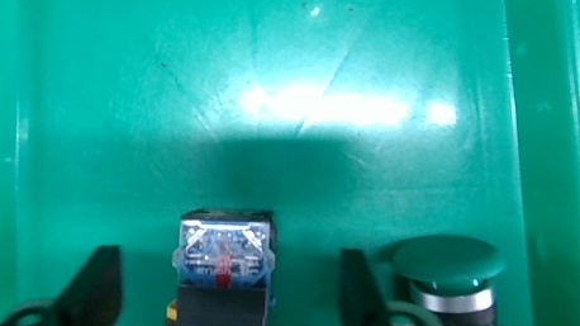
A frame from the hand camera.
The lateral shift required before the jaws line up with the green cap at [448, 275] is 0.076 metres right.
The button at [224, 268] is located 0.016 metres from the end effector's fingertips.
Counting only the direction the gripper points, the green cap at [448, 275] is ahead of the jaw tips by 0.008 metres.
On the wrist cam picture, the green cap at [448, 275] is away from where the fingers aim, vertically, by 0.007 metres down.
